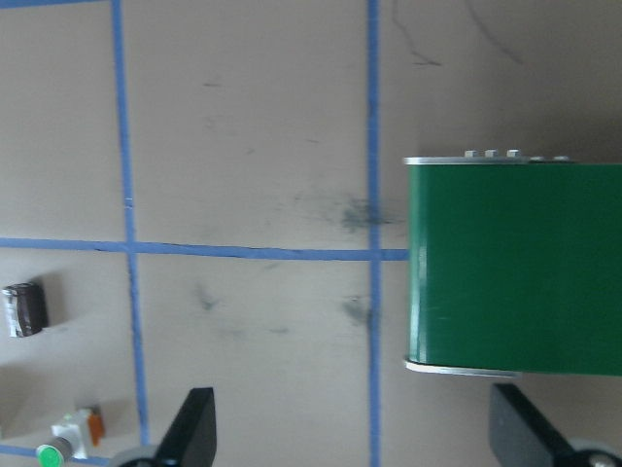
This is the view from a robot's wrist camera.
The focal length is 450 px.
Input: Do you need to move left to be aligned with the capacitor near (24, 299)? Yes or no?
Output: yes
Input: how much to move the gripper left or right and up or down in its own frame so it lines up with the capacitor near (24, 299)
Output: 313 millimetres to the left, 41 millimetres down
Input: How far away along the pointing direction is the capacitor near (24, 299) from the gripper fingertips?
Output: 303 millimetres
